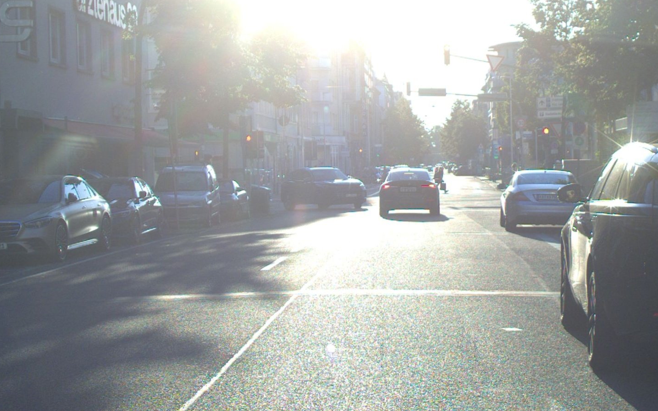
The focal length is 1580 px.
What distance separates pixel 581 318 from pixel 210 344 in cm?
334

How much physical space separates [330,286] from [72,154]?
1062 inches

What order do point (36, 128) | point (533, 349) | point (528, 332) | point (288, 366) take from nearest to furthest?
point (288, 366) → point (533, 349) → point (528, 332) → point (36, 128)

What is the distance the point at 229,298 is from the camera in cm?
1801

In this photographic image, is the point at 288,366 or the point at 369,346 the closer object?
the point at 288,366

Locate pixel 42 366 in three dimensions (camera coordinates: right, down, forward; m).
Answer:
(-2.23, 1.25, 12.33)

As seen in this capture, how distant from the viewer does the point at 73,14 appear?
152ft

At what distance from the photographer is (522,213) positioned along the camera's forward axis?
3585 centimetres

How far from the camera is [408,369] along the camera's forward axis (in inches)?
452

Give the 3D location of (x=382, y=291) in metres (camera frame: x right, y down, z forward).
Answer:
(0.62, 0.99, 18.32)

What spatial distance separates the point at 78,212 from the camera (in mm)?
27111

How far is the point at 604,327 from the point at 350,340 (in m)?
2.66

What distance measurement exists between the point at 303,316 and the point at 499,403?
5.46 metres

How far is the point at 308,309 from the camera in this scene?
52.6 feet

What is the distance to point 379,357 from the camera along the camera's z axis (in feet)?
40.4

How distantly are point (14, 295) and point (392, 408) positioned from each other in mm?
10962

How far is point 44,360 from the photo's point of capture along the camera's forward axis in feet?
41.3

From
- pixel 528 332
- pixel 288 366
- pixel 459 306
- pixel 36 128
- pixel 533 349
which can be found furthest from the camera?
pixel 36 128

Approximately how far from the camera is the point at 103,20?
49.5 metres

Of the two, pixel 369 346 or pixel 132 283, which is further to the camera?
pixel 132 283

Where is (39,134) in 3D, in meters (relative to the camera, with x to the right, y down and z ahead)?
(-7.64, -1.87, 41.62)

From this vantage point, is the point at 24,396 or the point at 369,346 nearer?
the point at 24,396

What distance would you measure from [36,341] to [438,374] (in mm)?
4412
